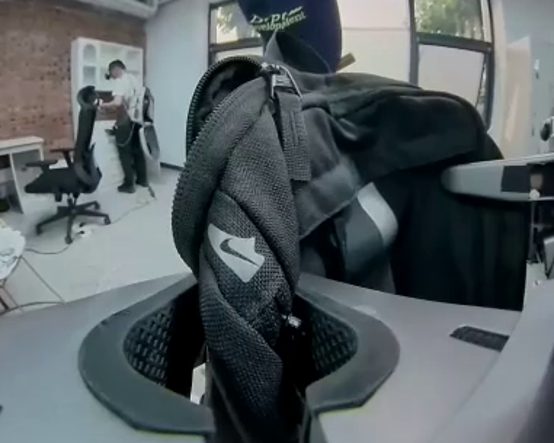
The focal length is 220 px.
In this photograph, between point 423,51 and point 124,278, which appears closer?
point 124,278

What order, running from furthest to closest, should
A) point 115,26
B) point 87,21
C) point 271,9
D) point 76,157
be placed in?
point 115,26 → point 87,21 → point 76,157 → point 271,9

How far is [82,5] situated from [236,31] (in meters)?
2.106

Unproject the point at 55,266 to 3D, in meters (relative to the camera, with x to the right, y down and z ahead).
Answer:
(-1.345, 0.384, 0.998)

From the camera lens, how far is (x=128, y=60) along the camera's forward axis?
1.915 meters

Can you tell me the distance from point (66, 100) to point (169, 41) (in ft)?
5.498

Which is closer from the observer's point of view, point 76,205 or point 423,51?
point 76,205

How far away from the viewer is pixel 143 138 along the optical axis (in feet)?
6.583

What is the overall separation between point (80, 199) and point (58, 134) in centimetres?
101.4

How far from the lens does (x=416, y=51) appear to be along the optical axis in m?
1.719

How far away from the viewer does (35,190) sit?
1000 mm

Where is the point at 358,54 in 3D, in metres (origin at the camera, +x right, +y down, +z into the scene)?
(0.974, -1.722, 1.927)

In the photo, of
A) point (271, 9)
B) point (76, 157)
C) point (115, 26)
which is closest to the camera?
point (271, 9)

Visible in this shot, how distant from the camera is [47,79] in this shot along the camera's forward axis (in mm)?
1271

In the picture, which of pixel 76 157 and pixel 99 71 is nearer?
pixel 76 157

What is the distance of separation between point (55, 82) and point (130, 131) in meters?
1.202

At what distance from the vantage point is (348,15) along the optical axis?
5.738ft

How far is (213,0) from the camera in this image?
6.151 feet

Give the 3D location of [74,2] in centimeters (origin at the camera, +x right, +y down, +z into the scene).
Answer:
(-233.1, -249.7, 103.8)

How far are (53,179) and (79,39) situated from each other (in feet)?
5.870

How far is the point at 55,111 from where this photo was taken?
5.029 ft

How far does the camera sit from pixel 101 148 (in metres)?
1.859

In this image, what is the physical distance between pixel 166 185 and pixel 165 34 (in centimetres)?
225.6
